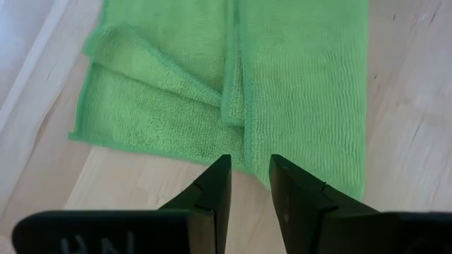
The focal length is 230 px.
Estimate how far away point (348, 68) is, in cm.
15.7
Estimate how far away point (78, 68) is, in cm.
19.1
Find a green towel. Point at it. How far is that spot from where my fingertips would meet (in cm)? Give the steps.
Where the fingertips would meet: at (249, 169), depth ≈ 11.0 cm
Green towel: at (223, 76), depth ≈ 17.1 cm
Ahead = object depth - fingertip depth = 17.1 - 11.0 = 6.1 cm
Right of the fingertips ≈ -1.3 cm
Down from the fingertips ≈ -5.8 cm
Total distance = √(ahead² + right² + down²) = √(6.1² + (-1.3)² + (-5.8)²) = 8.5 cm
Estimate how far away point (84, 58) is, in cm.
19.2
